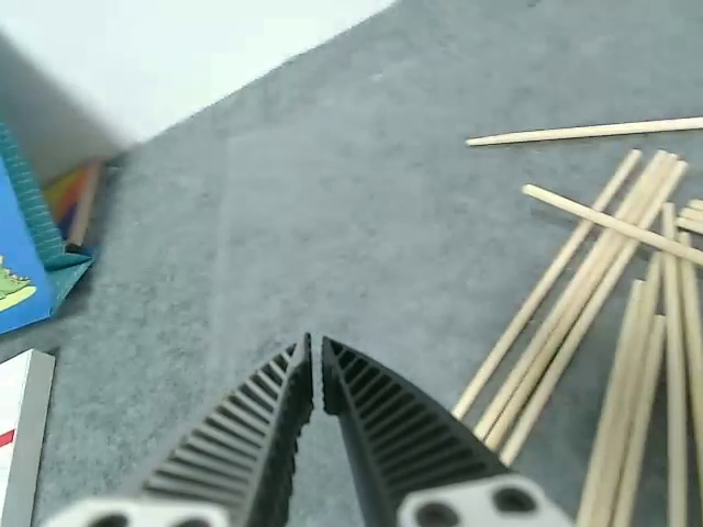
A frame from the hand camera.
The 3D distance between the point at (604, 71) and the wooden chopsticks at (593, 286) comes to 146 mm.
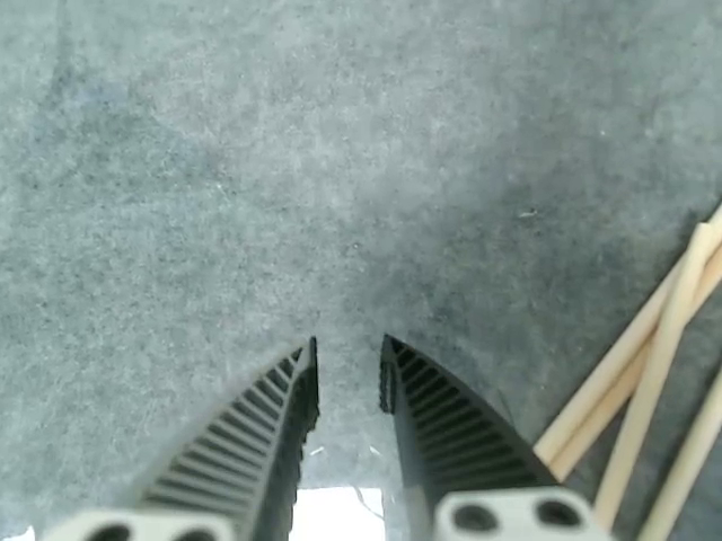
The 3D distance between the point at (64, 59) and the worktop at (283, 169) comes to 97 mm.
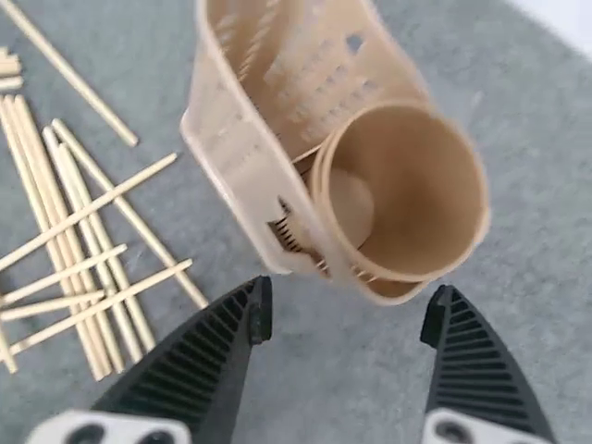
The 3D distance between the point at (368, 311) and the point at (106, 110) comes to 248 mm.
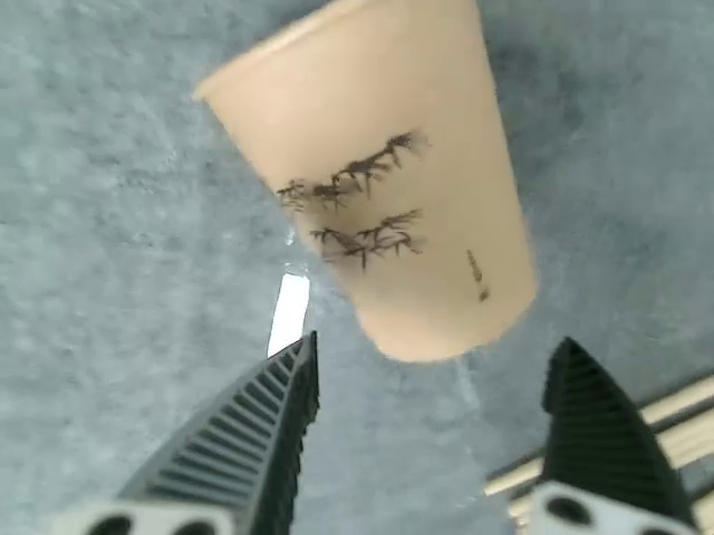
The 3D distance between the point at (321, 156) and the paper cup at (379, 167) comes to 13 mm.
